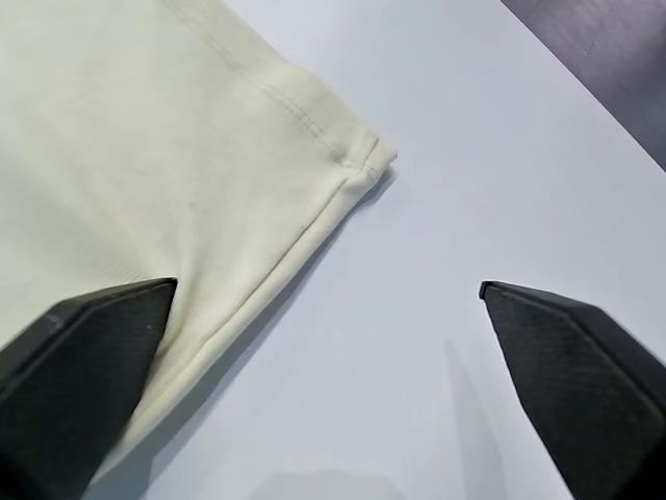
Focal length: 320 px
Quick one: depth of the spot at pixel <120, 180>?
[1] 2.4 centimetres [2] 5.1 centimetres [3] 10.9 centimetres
3
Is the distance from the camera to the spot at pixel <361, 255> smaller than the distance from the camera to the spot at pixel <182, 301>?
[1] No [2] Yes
1
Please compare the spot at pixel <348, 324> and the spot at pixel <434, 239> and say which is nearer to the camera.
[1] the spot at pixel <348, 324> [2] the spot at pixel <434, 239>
1
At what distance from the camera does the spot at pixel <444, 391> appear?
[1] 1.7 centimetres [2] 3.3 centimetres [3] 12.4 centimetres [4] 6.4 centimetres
3
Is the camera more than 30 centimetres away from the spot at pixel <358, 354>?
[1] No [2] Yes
1
